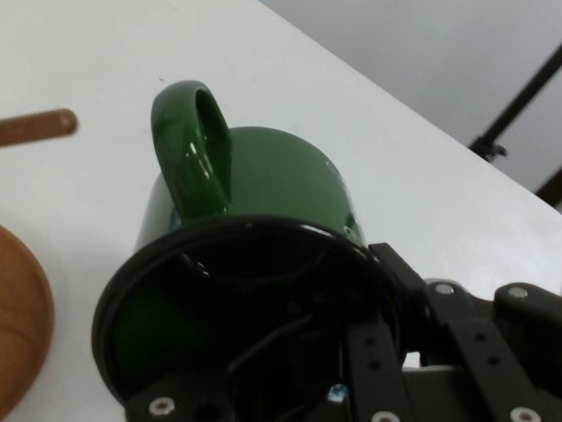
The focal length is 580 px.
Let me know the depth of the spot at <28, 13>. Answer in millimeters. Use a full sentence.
The camera is separated from the spot at <28, 13> by 433 millimeters.
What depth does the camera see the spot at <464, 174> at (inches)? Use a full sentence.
In camera coordinates, the spot at <464, 174> has a depth of 19.9 inches.
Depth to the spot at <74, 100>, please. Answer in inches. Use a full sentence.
Seen from the camera, the spot at <74, 100> lies at a depth of 15.6 inches.
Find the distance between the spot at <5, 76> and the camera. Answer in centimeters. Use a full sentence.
The camera sees the spot at <5, 76> at a depth of 38.4 centimeters.
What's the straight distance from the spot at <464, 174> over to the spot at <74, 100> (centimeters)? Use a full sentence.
The direct distance between the spot at <464, 174> and the spot at <74, 100> works out to 32.1 centimeters.
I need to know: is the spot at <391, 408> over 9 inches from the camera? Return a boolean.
false
